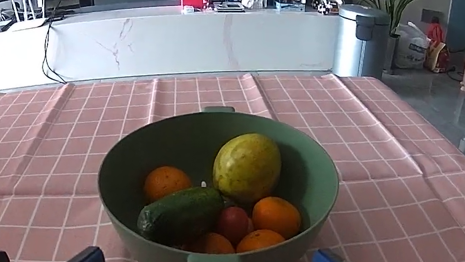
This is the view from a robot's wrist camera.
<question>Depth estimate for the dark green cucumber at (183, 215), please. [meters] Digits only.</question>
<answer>0.253</answer>
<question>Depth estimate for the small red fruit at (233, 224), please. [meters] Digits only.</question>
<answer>0.305</answer>
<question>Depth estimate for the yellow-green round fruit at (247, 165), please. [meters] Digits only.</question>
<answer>0.328</answer>
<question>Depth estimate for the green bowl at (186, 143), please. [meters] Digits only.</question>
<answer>0.384</answer>
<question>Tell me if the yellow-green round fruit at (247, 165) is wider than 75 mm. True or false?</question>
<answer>False</answer>
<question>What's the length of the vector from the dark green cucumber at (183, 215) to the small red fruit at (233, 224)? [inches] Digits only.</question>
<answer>2.6</answer>
